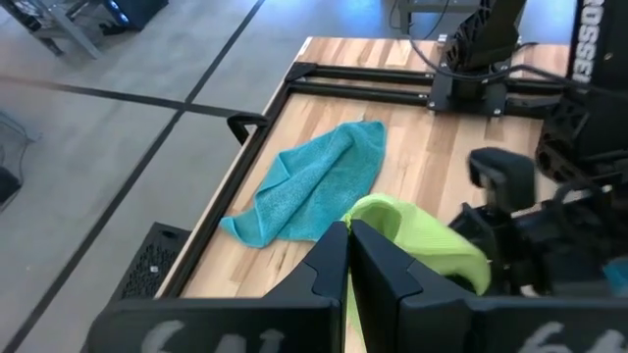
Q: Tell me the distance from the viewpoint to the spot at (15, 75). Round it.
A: Approximately 10 ft.
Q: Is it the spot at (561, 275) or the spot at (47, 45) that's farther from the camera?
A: The spot at (47, 45).
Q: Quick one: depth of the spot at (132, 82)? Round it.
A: Approximately 8 ft.
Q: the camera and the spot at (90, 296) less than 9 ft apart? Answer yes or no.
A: Yes.
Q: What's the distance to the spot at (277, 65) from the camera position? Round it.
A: Approximately 7 ft.
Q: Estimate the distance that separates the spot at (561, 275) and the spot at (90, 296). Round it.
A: Approximately 6 ft.
